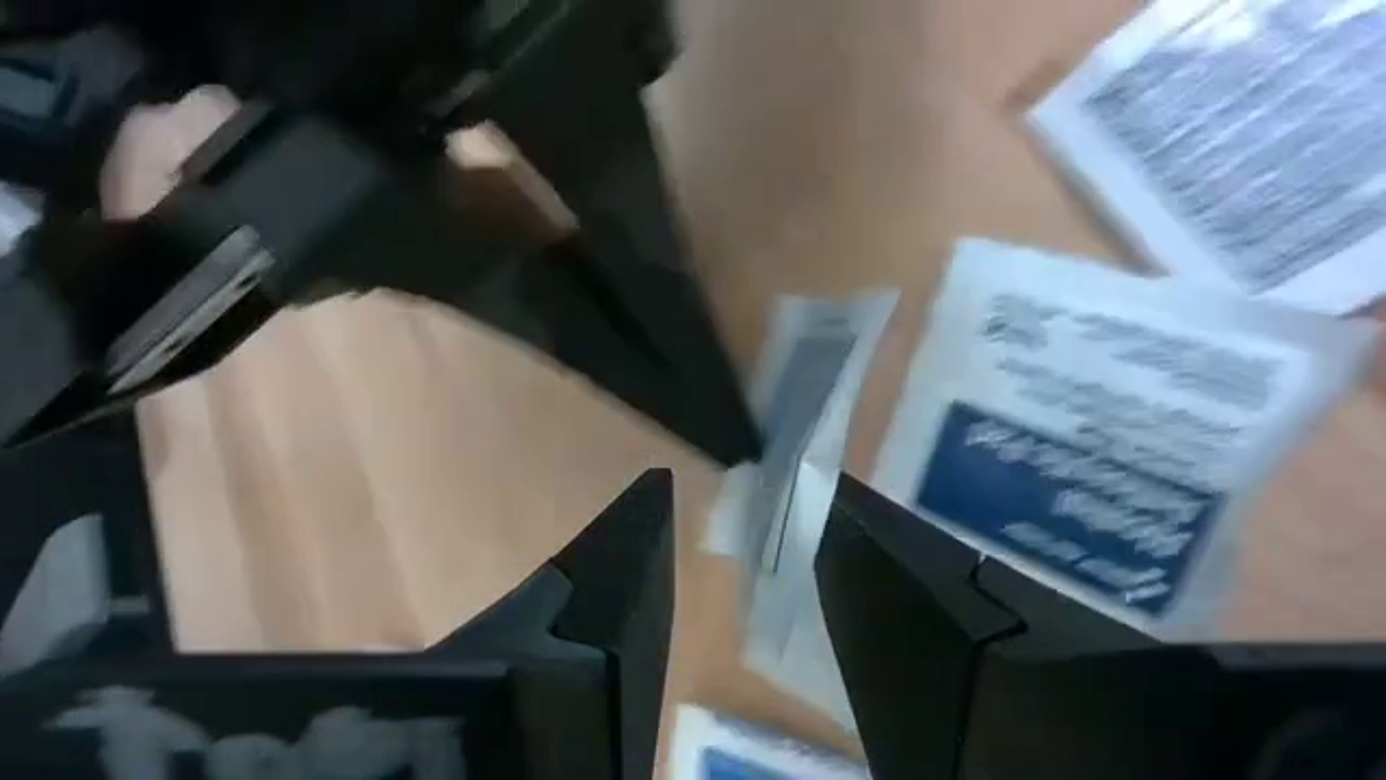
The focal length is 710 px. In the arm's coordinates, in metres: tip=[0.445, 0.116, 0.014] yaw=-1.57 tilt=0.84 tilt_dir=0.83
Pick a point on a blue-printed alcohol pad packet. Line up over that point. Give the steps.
Blue-printed alcohol pad packet: pixel (1114, 399)
Spot straight below the gripper: (815, 508)
Gap right in the image ≈ 0.047 m
Gap up in the image ≈ 0.015 m
Image right, in the arm's axes = (cos(yaw), sin(yaw)) = (cos(-1.57), sin(-1.57)) = (0.001, -1.000)
Image up, in the arm's axes = (-sin(yaw), cos(yaw)) = (1.000, 0.001)
Move = gap right · image right + gap up · image up = 0.047 · (0.001, -1.000) + 0.015 · (1.000, 0.001) = (0.015, -0.047) m
Goal = tip + move = (0.445, 0.116) + (0.015, -0.047) = (0.460, 0.069) m
Length of the move = √(0.015² + (-0.047)²) = 0.049 m
Lined up already (within 0.02 m)? 0.049 ≥ 0.02, so no
